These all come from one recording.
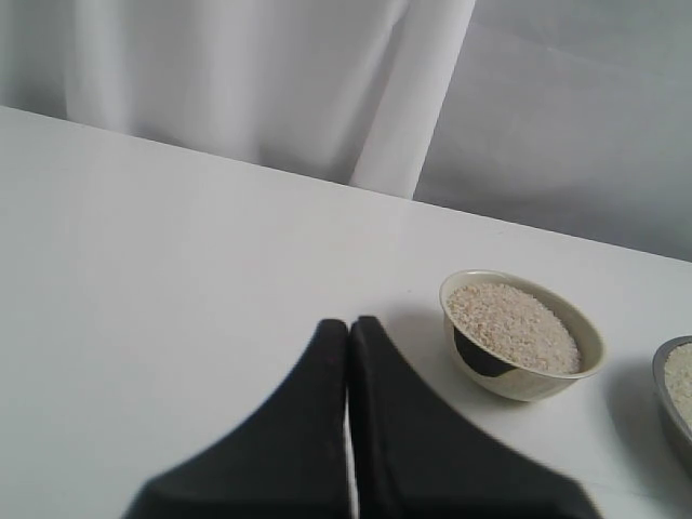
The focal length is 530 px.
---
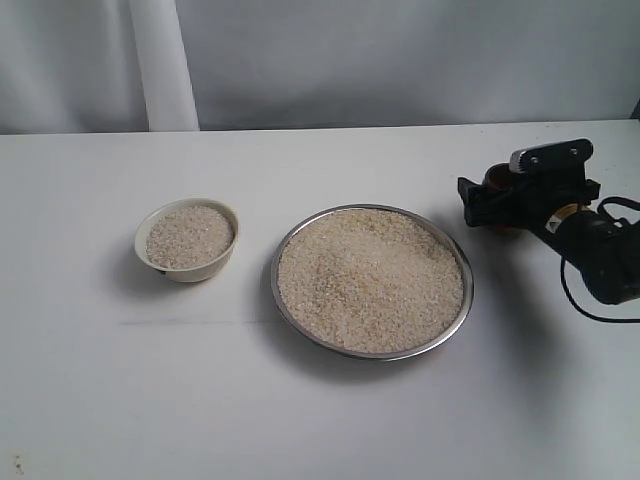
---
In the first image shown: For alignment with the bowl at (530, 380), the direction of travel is right.
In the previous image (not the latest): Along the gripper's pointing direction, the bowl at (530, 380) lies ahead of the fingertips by 200 mm.
